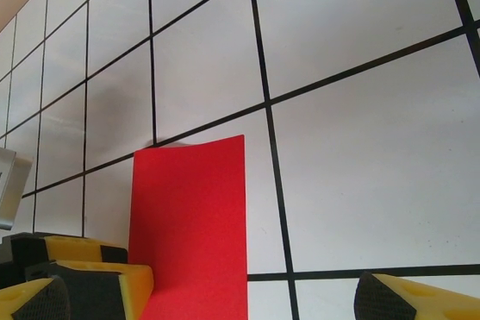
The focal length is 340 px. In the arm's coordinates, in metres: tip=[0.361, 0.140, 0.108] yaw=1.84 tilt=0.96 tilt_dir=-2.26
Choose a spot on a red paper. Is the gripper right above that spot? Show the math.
Red paper: at (188, 226)
Going straight down, the gripper lands at: (338, 280)
Gap right in the image ≈ -0.096 m
Gap up in the image ≈ 0.034 m
Image right, in the arm's axes = (cos(yaw), sin(yaw)) = (cos(1.84), sin(1.84)) = (-0.266, 0.964)
Image up, in the arm's axes = (-sin(yaw), cos(yaw)) = (-0.964, -0.266)
Move = gap right × image right + gap up × image up = -0.096 × (-0.266, 0.964) + 0.034 × (-0.964, -0.266) = (-0.007, -0.102) m
Goal = tip + move = (0.361, 0.140) + (-0.007, -0.102) = (0.354, 0.038) m
Distance to move = √((-0.007)² + (-0.102)²) = 0.102 m
Lined up (within 0.02 m)? 0.102 ≥ 0.02, so no
